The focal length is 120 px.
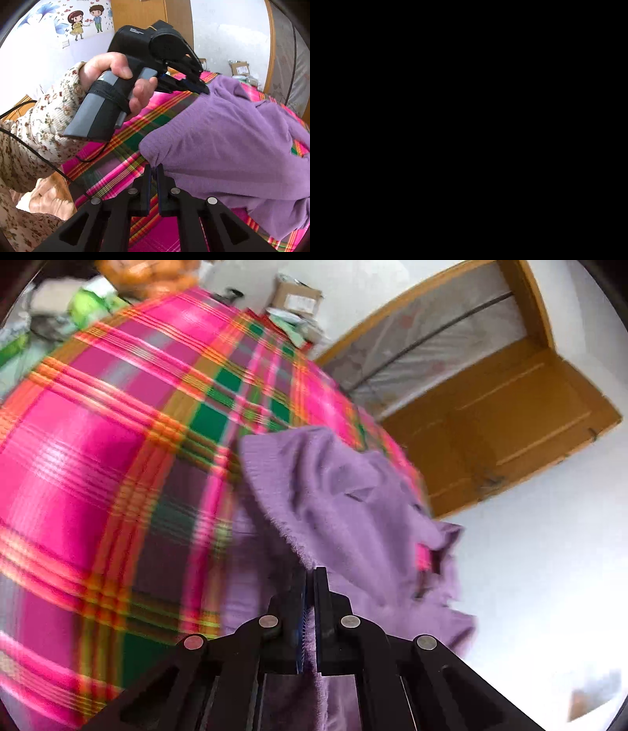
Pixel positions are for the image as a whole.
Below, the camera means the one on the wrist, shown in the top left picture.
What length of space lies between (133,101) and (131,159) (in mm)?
101

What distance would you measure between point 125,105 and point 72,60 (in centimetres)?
143.3

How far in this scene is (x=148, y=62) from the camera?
126 mm

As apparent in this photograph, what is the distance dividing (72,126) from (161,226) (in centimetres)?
13.8

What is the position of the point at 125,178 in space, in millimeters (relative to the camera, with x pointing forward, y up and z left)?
(161, -61, 41)

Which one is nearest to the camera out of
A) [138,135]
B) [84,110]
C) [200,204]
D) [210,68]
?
[200,204]

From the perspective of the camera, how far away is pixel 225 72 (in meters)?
1.067

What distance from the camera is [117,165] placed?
17.8 cm

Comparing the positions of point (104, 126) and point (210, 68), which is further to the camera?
point (210, 68)

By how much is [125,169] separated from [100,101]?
0.113 m

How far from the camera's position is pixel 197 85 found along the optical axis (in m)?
0.193

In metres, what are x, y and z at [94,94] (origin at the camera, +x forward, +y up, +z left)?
(0.094, 0.038, 0.053)

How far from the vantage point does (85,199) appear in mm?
137

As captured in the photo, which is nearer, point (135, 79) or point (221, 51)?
point (135, 79)

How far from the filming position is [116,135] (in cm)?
22.9

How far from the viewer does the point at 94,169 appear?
0.576 ft

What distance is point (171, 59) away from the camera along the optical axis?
0.131 meters
